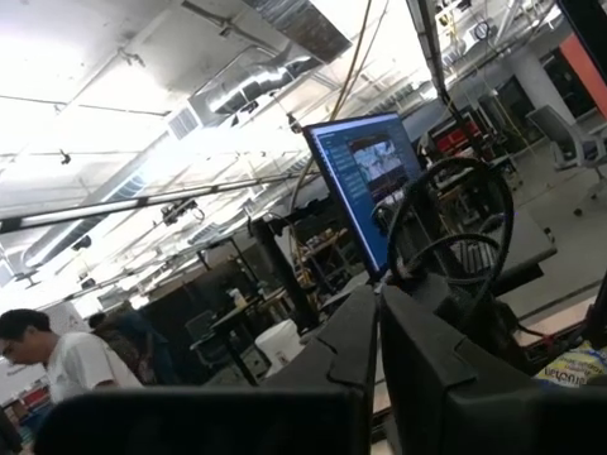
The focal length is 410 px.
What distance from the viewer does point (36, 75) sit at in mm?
2919

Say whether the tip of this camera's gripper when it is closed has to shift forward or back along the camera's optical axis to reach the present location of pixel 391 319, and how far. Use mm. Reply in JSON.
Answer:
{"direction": "back", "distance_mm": 22}

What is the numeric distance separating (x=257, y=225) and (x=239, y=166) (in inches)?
163.54

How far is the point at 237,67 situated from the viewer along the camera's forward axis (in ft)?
13.25

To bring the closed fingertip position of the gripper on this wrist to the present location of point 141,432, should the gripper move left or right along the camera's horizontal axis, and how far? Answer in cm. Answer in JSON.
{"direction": "left", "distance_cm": 3.4}

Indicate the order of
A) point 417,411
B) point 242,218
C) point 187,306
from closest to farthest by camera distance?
point 417,411, point 187,306, point 242,218

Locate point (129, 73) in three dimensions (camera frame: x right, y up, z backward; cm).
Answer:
(-137.6, 122.5, -339.5)

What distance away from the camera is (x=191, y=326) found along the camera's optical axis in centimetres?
491.4

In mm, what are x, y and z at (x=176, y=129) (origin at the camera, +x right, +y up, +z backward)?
(-1253, 976, -4213)

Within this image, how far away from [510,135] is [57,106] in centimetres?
467.8

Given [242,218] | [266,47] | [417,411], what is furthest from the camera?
[242,218]

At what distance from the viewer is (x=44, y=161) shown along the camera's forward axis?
368.7 cm

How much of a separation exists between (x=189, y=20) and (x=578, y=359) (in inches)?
137.68

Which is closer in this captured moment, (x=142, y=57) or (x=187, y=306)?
(x=142, y=57)

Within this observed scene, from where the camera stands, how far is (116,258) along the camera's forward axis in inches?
203.98

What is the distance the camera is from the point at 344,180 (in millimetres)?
1052

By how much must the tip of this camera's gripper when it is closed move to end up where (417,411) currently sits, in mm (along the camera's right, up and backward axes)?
(0, -12, 39)

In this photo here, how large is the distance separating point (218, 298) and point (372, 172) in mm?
4028

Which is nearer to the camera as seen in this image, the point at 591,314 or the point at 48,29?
the point at 591,314

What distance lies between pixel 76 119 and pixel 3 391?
9.053ft

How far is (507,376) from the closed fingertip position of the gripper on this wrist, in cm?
5.1

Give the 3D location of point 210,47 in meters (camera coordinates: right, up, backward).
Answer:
(-0.804, 1.578, -3.675)

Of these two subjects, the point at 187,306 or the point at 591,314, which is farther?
the point at 187,306

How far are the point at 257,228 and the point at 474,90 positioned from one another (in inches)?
181.37

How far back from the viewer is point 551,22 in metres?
4.62

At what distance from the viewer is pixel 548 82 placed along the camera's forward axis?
4689 millimetres

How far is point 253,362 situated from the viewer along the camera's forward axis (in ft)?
15.23
